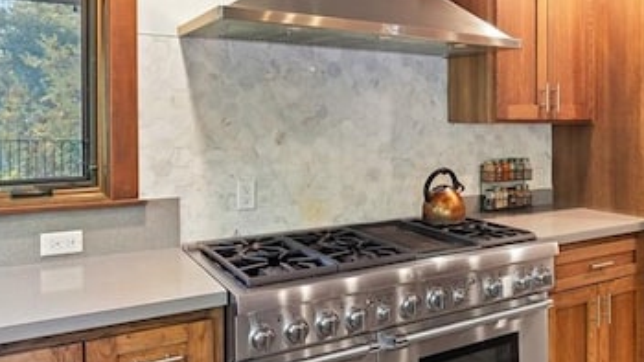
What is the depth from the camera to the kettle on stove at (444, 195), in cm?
264.6
